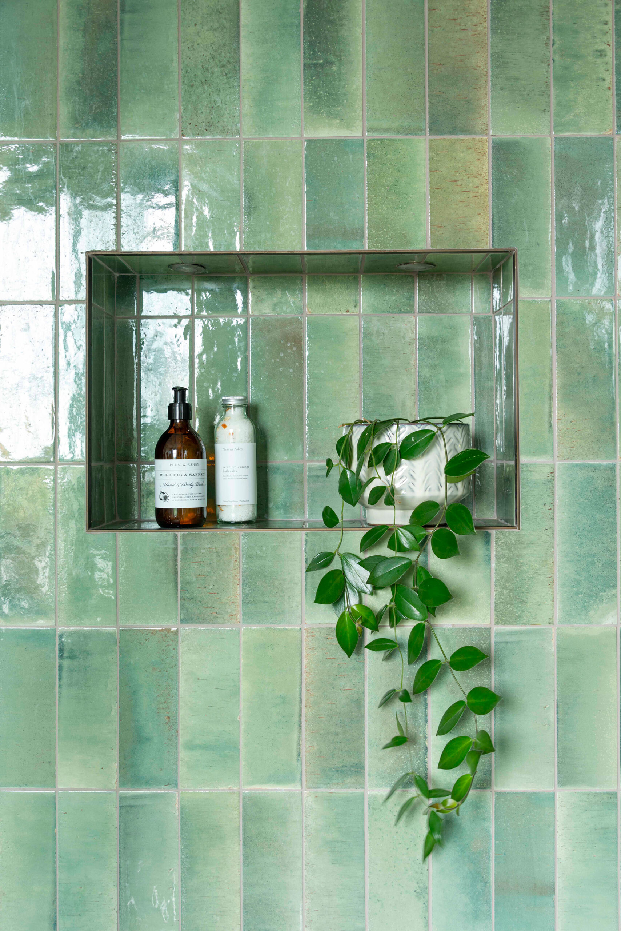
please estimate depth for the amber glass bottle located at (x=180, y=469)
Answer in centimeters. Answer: 97.8 cm
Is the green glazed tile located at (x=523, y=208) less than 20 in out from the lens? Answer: no
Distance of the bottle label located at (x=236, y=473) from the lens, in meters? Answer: 0.999 m
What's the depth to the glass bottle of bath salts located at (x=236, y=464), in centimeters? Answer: 99.9 cm
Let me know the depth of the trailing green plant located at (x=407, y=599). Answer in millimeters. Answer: 940 mm
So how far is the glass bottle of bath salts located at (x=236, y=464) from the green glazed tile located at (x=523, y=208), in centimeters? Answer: 49.1 cm
